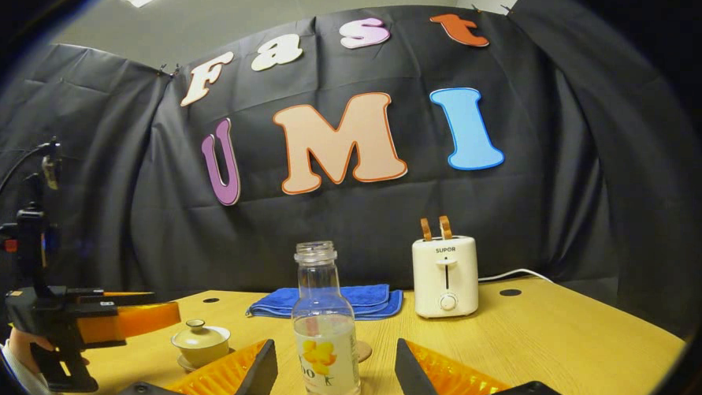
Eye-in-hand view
**Question:** I'd like the distance from the camera to pixel 157,122. In centimetres, please. A rough figure will do. Reply in plain English.
**Answer:** 98 cm.

**Question:** how far pixel 393,270 from pixel 306,98
In centimetres, please. A rough figure will do. Reply in plain English.
**Answer:** They're about 66 cm apart.

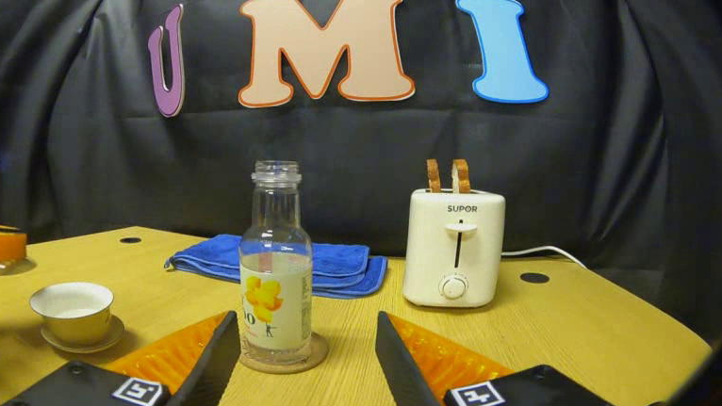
**Question:** I'd like the distance from the camera to pixel 324,103. In centimetres, please. A rough figure will do. Reply in plain English.
**Answer:** 54 cm.

**Question:** how far pixel 188,243 from pixel 551,316
In centimetres, please. A rough figure will do. Reply in plain English.
**Answer:** They're about 70 cm apart.

